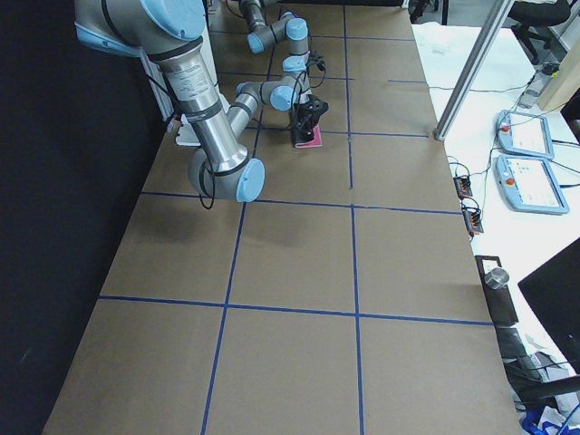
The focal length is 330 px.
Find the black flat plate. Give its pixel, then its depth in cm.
(500, 303), 106.4 cm
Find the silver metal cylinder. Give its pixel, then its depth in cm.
(497, 277), 108.3 cm
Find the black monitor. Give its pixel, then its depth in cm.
(553, 290), 88.1 cm
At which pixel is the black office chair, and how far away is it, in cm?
(539, 14), 297.0 cm
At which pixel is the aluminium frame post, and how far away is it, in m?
(497, 14), 1.018 m
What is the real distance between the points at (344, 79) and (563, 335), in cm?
135.8
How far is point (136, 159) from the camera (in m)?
1.42
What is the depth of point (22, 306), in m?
0.85
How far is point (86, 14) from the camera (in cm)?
62.8
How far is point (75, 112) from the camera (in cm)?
96.7
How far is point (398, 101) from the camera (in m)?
1.59
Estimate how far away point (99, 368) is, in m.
0.92
